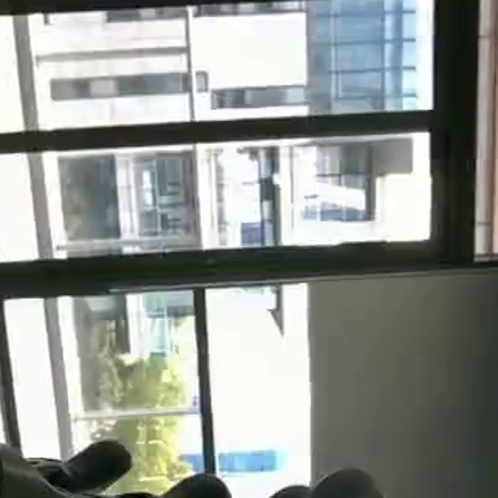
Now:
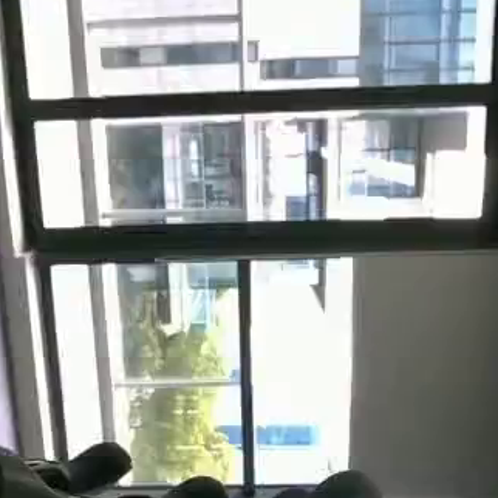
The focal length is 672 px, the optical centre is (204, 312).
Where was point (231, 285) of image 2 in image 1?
[188, 313]
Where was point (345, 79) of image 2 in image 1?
[295, 108]
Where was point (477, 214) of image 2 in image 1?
[426, 235]
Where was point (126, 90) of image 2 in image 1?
[77, 122]
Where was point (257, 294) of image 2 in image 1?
[213, 320]
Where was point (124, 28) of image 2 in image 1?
[73, 61]
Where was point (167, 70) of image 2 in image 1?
[119, 101]
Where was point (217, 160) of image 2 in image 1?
[171, 188]
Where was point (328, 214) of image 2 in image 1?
[283, 239]
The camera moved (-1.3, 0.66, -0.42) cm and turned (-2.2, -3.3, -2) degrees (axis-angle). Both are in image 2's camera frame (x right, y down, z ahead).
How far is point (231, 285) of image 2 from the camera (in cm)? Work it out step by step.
In image 1: (188, 313)
Lens distortion: small
Corrected for the turn = (188, 313) rotated by (2.2, 3.3, 2) degrees = (227, 287)
Parallax in x = 227 - 231 = -4 px, too small to triangulate
Depth ≈ 254.4 cm
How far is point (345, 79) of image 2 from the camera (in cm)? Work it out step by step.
In image 1: (295, 108)
Lens distortion: small
Corrected for the turn = (295, 108) rotated by (2.2, 3.3, 2) degrees = (344, 81)
Parallax in y = 81 - 79 = 2 px, too small to triangulate
Depth ≈ 229.5 cm
